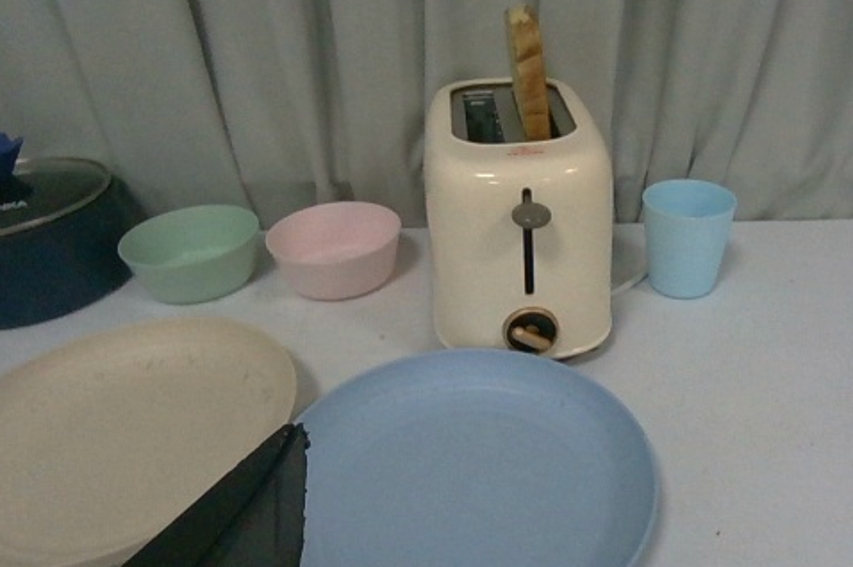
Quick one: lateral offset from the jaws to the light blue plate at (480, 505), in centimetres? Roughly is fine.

3 cm to the left

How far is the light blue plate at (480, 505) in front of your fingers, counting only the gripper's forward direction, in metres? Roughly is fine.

0.21 m

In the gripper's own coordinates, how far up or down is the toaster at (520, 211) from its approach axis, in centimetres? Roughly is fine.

12 cm down

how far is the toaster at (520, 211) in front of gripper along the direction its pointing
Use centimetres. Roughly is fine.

33 cm

